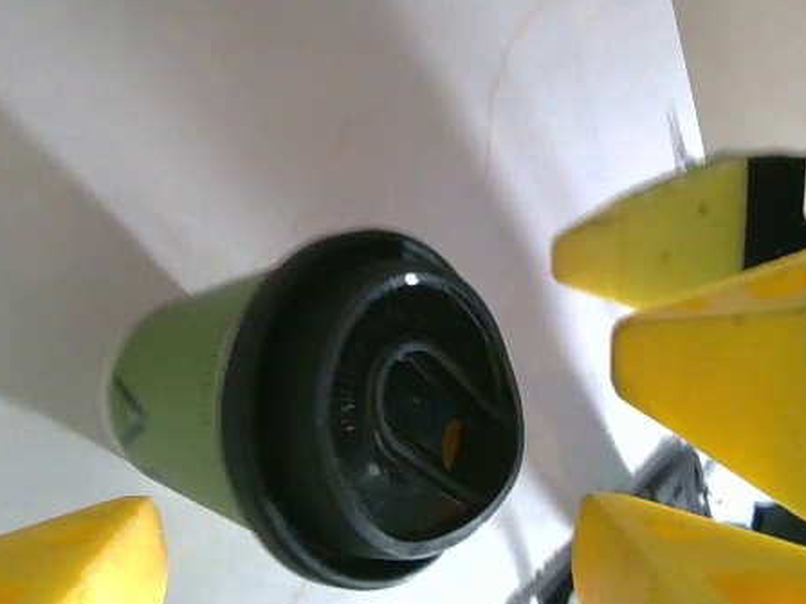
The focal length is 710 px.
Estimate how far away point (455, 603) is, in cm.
34.7
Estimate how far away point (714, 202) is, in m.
0.209
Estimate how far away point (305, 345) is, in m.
0.152
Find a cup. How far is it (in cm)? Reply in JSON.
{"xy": [325, 397], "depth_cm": 14.9}
